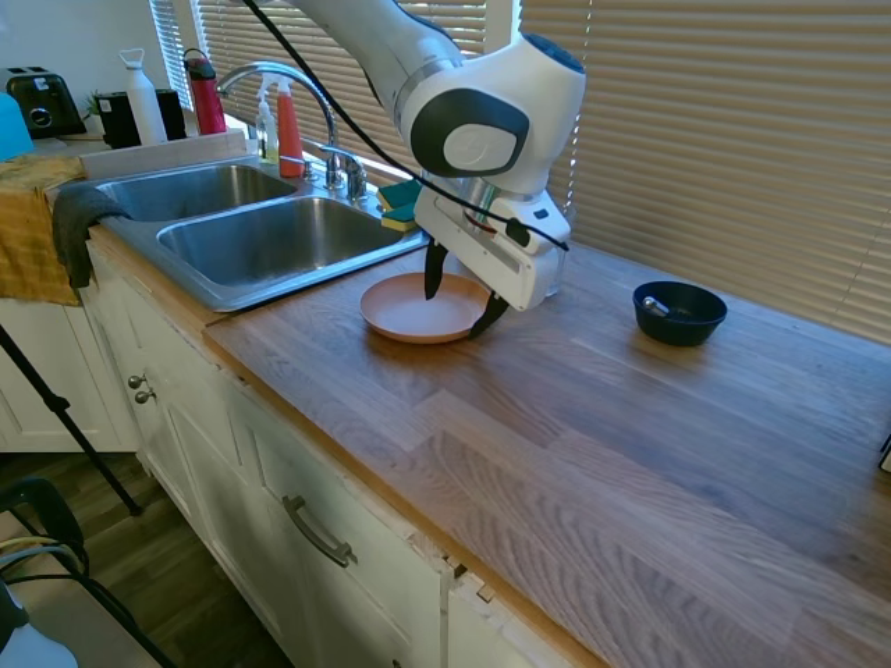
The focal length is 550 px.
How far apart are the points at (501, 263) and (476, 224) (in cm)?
5.1
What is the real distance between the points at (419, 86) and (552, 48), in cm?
12.0
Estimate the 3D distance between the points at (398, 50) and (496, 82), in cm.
10.8
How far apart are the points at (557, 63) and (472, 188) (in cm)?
14.5
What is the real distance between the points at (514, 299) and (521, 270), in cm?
3.6
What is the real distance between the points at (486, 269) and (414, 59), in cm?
23.3
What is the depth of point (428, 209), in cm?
66.4
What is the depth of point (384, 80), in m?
0.519
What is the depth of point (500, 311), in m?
0.665
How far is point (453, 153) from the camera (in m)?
0.479
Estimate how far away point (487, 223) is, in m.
0.577
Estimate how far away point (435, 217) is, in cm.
66.1
